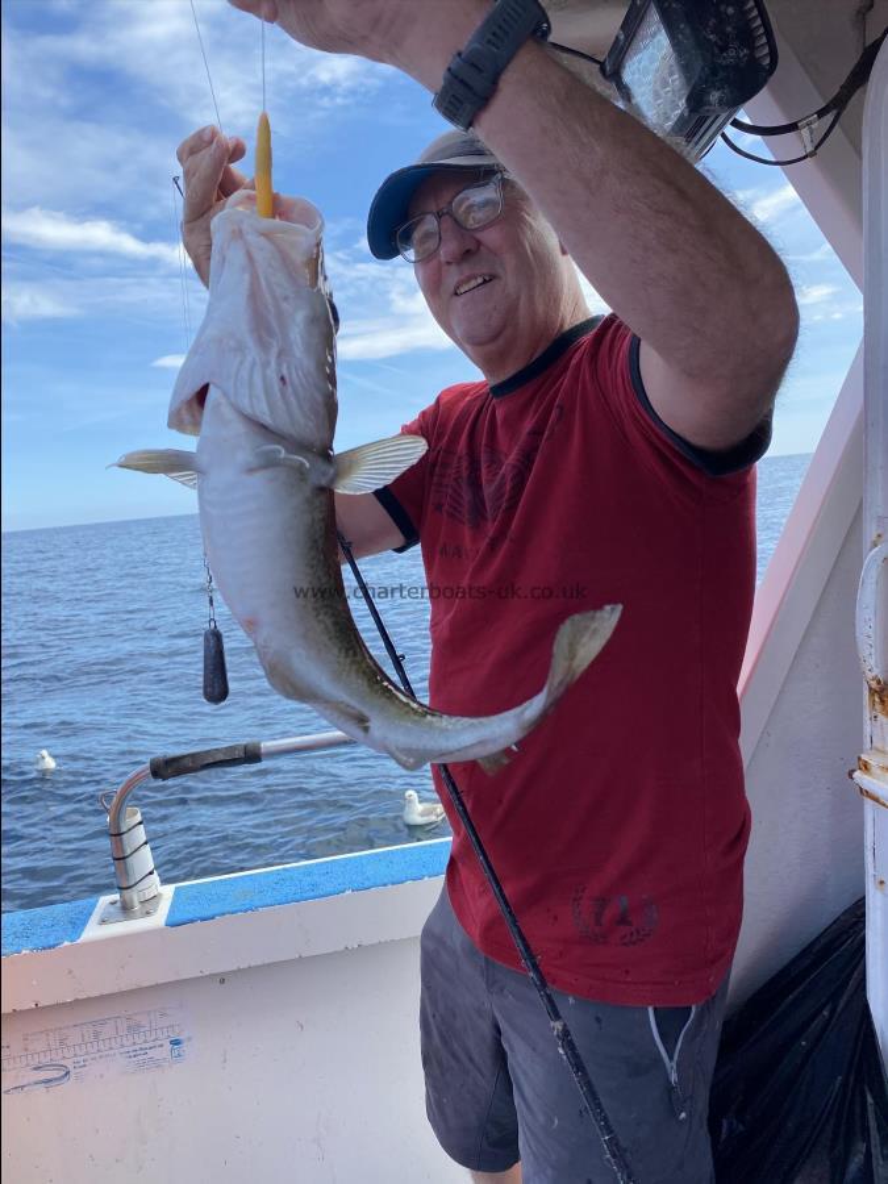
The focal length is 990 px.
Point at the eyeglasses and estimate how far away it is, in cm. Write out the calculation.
Location: (459, 211)
Endpoints: (399, 250), (501, 188)
Apparent size = √((501 - 399)² + (250 - 188)²) = 119 px
True size ≈ 14.2 cm
Depth = focal length · true size / apparent size = 990 · 14.2 / 119 = 118.1 cm
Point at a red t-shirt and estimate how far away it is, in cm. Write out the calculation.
Location: (649, 696)
Endpoints: (554, 344), (633, 1001)
Apparent size = √((633 - 554)² + (1001 - 344)²) = 662 px
True size ≈ 66.0 cm
Depth = focal length · true size / apparent size = 990 · 66.0 / 662 = 98.7 cm
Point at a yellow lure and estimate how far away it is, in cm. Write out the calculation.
Location: (263, 170)
Endpoints: (263, 111), (265, 217)
Apparent size = √((265 - 263)² + (217 - 111)²) = 106 px
True size ≈ 8.9 cm
Depth = focal length · true size / apparent size = 990 · 8.9 / 106 = 83.1 cm
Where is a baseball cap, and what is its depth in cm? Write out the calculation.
Location: (412, 180)
Endpoints: (367, 234), (474, 134)
Apparent size = √((474 - 367)² + (234 - 134)²) = 146 px
True size ≈ 17.5 cm
Depth = focal length · true size / apparent size = 990 · 17.5 / 146 = 118.7 cm
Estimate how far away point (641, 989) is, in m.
0.959
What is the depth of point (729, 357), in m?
0.732
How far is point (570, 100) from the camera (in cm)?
69.9
